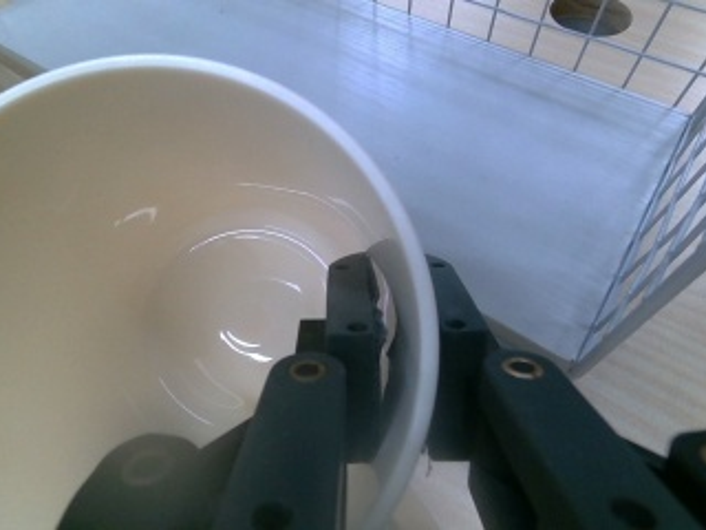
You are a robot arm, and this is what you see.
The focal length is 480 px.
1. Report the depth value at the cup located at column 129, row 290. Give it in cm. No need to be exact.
16 centimetres
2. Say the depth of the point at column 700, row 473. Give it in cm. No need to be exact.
5 centimetres
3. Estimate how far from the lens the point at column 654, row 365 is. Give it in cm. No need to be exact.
19 centimetres
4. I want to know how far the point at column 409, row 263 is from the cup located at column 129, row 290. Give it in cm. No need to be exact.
12 centimetres
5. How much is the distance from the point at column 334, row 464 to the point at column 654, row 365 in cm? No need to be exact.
18 centimetres
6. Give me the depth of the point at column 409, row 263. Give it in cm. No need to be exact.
8 centimetres
